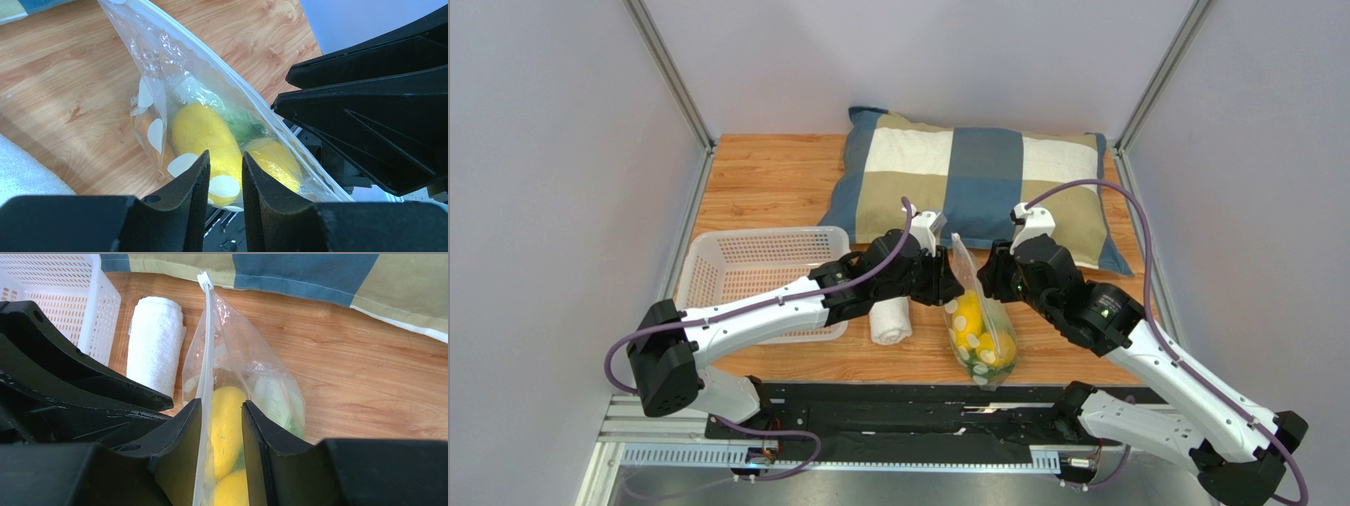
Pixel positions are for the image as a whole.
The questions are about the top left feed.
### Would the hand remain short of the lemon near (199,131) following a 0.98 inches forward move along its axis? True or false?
True.

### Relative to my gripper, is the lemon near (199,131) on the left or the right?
left

